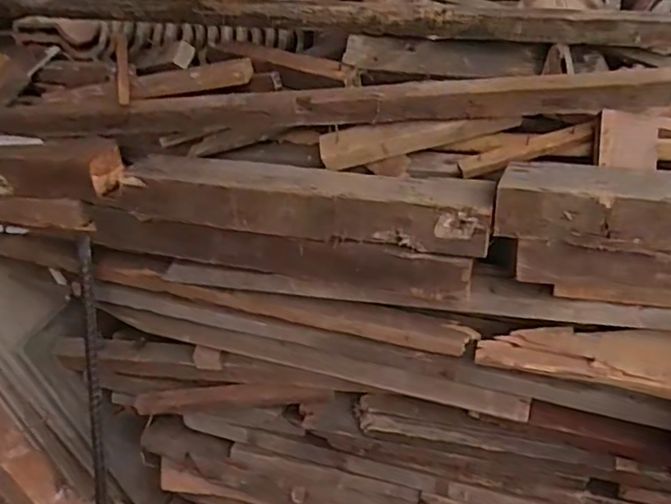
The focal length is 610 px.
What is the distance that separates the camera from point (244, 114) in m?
1.178

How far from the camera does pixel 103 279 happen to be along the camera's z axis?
49.27 inches

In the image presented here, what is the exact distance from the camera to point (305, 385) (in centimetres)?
131.9

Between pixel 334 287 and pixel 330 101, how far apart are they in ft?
1.073

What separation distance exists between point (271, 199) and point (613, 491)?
0.864 m

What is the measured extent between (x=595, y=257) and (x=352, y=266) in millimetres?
383

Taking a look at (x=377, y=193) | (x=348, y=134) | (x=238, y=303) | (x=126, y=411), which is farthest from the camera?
(x=126, y=411)

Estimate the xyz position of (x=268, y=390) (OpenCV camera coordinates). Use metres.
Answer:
(-0.147, 0.303, 1.341)

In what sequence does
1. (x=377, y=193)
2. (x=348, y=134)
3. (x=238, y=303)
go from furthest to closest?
(x=238, y=303) → (x=348, y=134) → (x=377, y=193)

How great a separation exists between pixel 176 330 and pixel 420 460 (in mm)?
582

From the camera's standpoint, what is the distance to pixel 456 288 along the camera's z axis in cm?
98.3

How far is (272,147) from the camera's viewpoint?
47.46 inches

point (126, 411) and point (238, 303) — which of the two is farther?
point (126, 411)

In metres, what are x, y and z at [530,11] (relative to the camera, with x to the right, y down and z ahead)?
(0.347, -0.426, 1.071)

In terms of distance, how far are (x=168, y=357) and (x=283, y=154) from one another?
20.90 inches

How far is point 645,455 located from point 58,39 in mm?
1776

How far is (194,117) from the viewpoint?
1.220m

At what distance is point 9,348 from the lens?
1517 millimetres

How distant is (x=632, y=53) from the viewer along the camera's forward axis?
3.531ft

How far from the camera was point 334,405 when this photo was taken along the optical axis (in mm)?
1302

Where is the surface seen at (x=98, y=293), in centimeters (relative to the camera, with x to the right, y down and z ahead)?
(-47.8, 8.3, 124.1)

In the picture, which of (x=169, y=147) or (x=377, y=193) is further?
(x=169, y=147)
